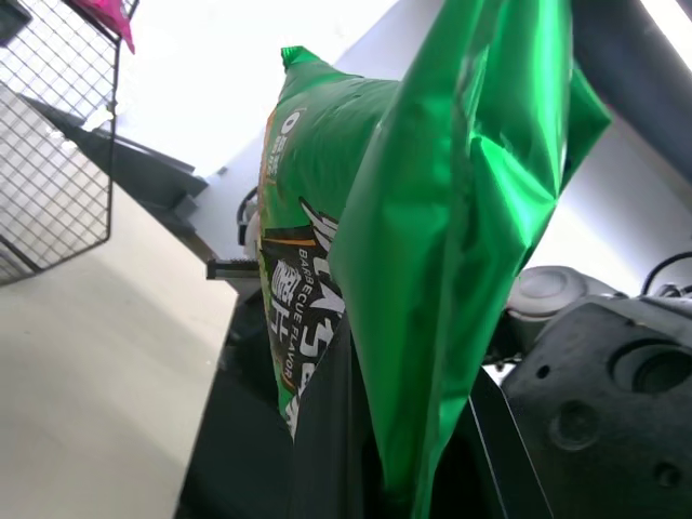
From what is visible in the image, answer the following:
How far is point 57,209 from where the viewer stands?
0.51m

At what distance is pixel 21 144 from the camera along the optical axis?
1.826 feet

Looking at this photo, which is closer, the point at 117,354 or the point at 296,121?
the point at 296,121

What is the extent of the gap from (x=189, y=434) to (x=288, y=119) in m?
0.34

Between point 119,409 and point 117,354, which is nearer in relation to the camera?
point 119,409

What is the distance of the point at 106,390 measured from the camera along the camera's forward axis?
346 mm

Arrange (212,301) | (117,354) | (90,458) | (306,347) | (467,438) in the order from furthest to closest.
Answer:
1. (212,301)
2. (117,354)
3. (90,458)
4. (306,347)
5. (467,438)

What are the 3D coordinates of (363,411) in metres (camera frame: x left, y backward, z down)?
(-0.003, -0.063, 0.022)

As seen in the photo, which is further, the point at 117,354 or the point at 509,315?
the point at 117,354

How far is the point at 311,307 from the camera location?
0.411 ft

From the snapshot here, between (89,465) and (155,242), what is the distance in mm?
432

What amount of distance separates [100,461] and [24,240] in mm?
242

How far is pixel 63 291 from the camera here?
39.7cm

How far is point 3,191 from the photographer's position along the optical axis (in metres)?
0.44

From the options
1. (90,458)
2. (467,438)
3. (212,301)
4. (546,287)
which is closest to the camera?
(467,438)

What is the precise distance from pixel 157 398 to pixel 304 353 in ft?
1.05

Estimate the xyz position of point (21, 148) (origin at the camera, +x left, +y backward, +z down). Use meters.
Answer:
(0.426, -0.549, -0.150)

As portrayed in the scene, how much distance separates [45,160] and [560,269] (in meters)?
0.65

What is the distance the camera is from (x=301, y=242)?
0.417 feet

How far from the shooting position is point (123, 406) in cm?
34.9

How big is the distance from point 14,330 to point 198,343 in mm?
226

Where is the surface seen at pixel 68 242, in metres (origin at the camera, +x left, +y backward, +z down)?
(0.308, -0.467, -0.022)

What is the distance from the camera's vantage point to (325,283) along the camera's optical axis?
11.8cm
